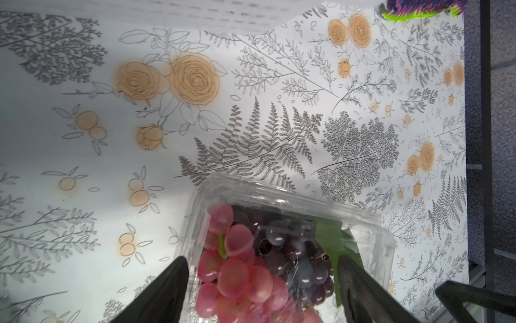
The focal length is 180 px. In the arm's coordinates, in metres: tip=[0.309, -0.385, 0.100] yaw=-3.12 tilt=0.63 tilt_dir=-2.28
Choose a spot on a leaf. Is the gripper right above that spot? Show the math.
Leaf: at (137, 36)
Where the gripper would land: (223, 218)
Gap right in the picture ≈ -0.065 m
Gap up in the picture ≈ 0.137 m
Picture right, in the arm's axes = (cos(yaw), sin(yaw)) = (cos(-3.12), sin(-3.12)) = (-1.000, -0.022)
Picture up, in the arm's axes = (-sin(yaw), cos(yaw)) = (0.022, -1.000)
Move = gap right * picture right + gap up * picture up = -0.065 * (-1.000, -0.022) + 0.137 * (0.022, -1.000) = (0.068, -0.136) m
Goal = tip + move = (0.309, -0.385) + (0.068, -0.136) = (0.377, -0.521) m
Length of the move = sqrt(0.068^2 + (-0.136)^2) = 0.152 m
Lined up (within 0.02 m)? 0.152 >= 0.02, so no
